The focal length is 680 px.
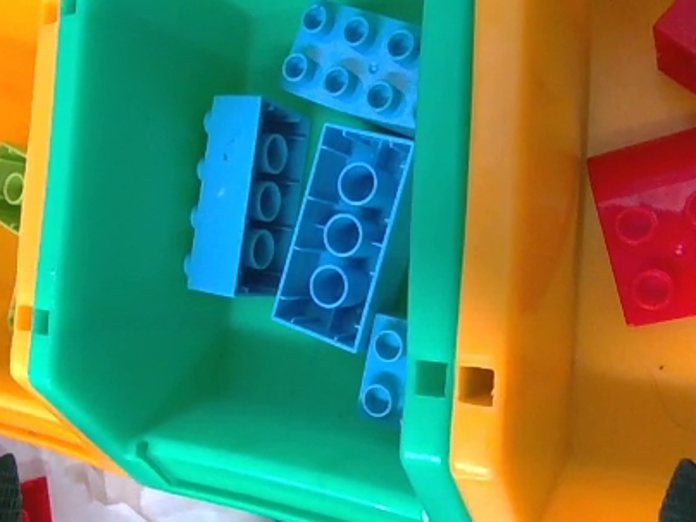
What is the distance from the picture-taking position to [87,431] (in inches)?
7.83

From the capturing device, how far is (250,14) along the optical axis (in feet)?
0.797

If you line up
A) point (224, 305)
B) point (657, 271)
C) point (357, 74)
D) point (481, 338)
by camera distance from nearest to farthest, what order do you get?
1. point (481, 338)
2. point (657, 271)
3. point (357, 74)
4. point (224, 305)

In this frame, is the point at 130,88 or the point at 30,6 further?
the point at 30,6

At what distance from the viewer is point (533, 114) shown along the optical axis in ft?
0.430

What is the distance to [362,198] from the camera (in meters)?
0.205

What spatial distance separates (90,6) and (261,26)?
0.075m

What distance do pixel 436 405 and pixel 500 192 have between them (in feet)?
0.140

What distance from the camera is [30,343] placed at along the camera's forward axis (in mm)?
187

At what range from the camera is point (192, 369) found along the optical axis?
231 mm

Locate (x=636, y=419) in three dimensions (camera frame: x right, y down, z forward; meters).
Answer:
(0.078, 0.043, 0.185)

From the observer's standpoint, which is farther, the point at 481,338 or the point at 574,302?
the point at 574,302

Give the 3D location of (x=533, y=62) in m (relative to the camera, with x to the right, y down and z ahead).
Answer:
(0.036, -0.038, 0.131)

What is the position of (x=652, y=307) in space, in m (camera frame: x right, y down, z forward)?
(0.073, 0.011, 0.163)

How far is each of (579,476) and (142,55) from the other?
6.82 inches

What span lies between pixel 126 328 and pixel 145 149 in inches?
2.16

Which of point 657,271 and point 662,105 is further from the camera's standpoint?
point 662,105

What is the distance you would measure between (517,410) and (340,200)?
0.325 feet

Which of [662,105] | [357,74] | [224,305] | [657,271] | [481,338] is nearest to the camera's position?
[481,338]

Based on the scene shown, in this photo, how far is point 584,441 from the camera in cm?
19.0

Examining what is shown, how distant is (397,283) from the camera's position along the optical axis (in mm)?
206

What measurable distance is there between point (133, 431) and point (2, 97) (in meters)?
0.174

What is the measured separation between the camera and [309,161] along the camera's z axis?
235 millimetres
